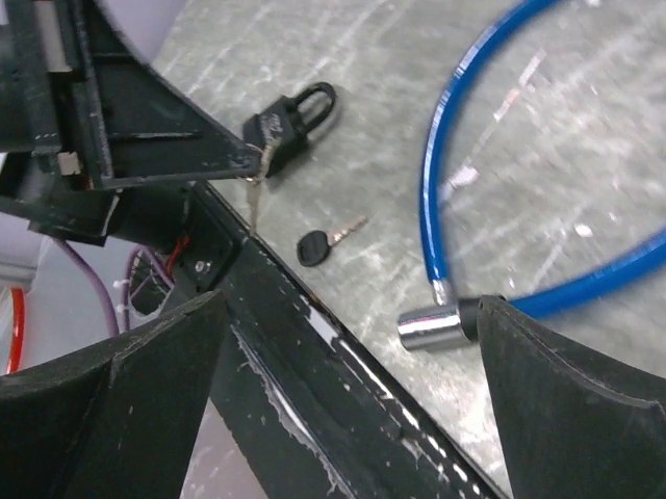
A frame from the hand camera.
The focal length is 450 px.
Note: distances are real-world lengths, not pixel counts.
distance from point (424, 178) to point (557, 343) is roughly 19.6 centimetres
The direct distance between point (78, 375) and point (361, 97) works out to 31.6 centimetres.
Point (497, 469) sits 22.7 centimetres from the camera.
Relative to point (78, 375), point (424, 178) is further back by 19.8 centimetres.
